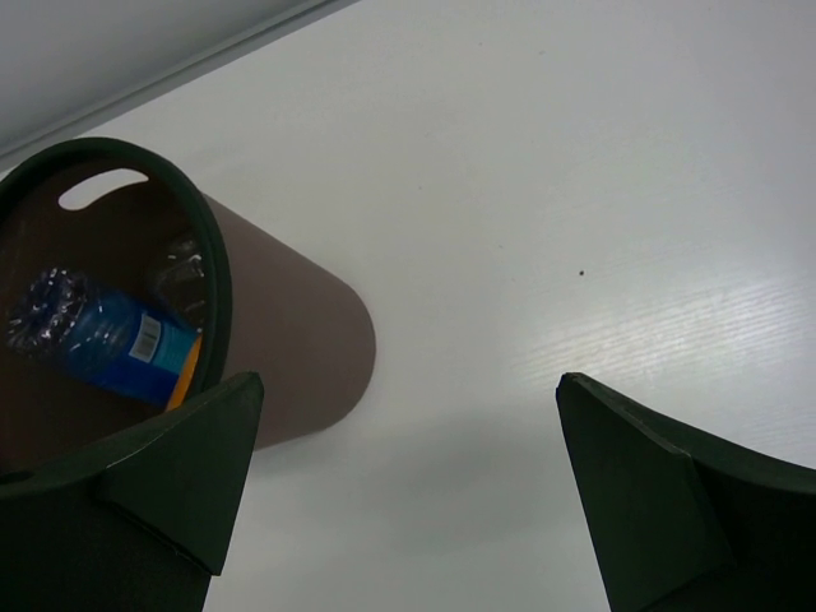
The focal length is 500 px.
Input: How far to the side of the end effector does the bottle @ 72,324 lie?
Output: 21 centimetres to the left
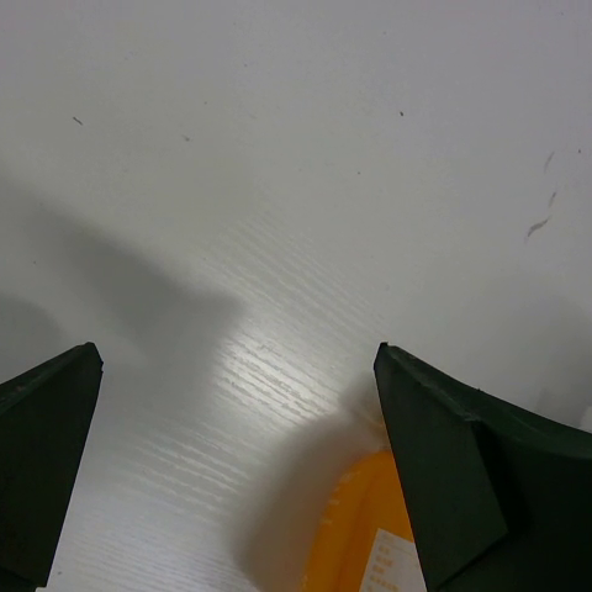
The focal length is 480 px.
Input: How far to the side of the end effector does the orange bottle lie?
Output: 5 centimetres to the right
